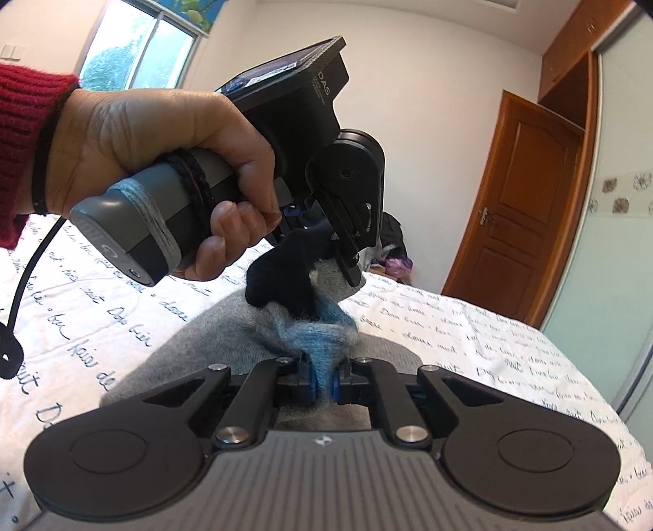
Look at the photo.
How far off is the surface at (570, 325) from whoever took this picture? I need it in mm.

Roughly 989 millimetres.

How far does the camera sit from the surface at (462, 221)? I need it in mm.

2287 millimetres or so.

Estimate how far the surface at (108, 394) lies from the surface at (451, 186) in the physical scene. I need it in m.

It's about 2.53 metres.

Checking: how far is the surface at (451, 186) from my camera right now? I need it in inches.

About 89 inches from the camera.

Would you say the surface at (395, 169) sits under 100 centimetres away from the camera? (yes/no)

no

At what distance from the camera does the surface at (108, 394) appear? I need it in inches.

6 inches or so.

